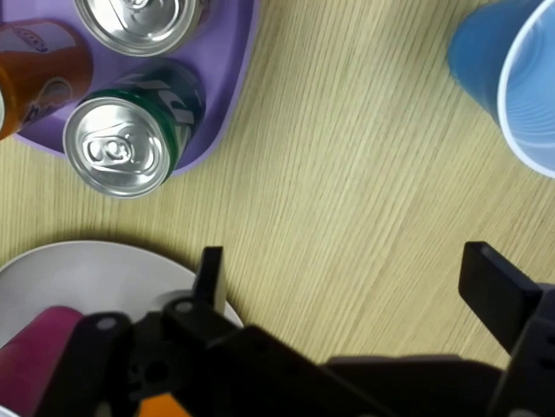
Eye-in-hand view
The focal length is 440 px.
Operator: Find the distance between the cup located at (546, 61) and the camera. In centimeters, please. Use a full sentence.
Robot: Looking through the camera, the cup located at (546, 61) is about 27.8 centimeters away.
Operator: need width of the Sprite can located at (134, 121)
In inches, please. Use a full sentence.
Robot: The Sprite can located at (134, 121) has a width of 2.0 inches.
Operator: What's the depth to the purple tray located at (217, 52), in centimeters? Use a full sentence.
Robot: The z-distance from the camera to the purple tray located at (217, 52) is 29.7 centimeters.
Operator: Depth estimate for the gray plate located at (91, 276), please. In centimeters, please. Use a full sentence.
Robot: From the lens, the gray plate located at (91, 276) is about 38.6 centimeters away.
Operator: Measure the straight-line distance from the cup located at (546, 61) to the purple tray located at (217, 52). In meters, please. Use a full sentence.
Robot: Measured in 3D, the distance from the cup located at (546, 61) to the purple tray located at (217, 52) is 0.211 meters.
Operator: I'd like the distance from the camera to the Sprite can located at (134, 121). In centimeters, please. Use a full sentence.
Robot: The depth of the Sprite can located at (134, 121) is 21.3 centimeters.
